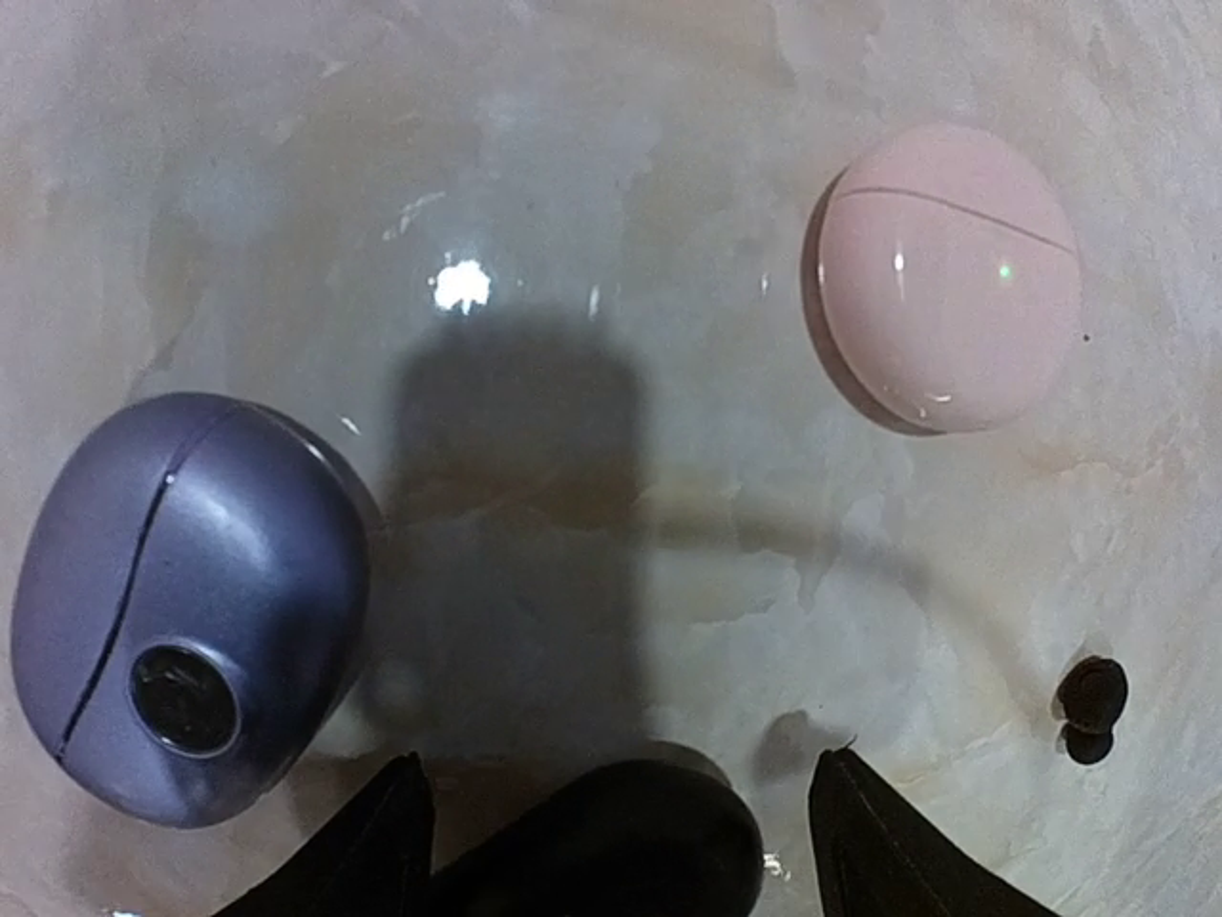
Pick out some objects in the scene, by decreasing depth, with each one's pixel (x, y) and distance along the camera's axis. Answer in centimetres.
small black knob: [180, 696], 6.1 cm
purple oval plastic case: [188, 616], 6.1 cm

